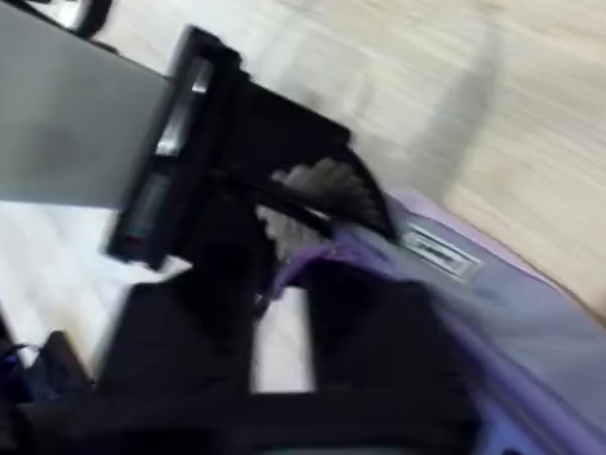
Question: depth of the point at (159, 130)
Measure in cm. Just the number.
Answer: 17.5

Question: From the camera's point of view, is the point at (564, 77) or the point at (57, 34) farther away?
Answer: point at (564, 77)

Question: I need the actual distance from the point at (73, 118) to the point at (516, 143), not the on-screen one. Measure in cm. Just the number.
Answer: 23.4

